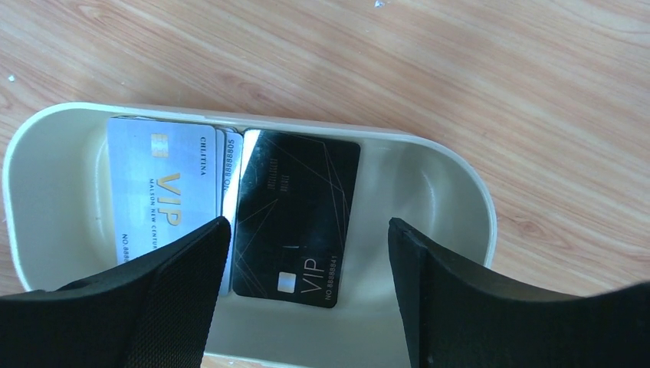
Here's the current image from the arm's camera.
- With the photo rotated by two full turns, is the pale silver credit card at (165, 164) to the left or right of the black card at (299, 169)?
= left
- To place a caption next to the pale silver credit card at (165, 164) inside the gap between the pale silver credit card at (165, 164) and the gripper, should it sit to the left or right of the pale silver credit card at (165, 164)?
= right
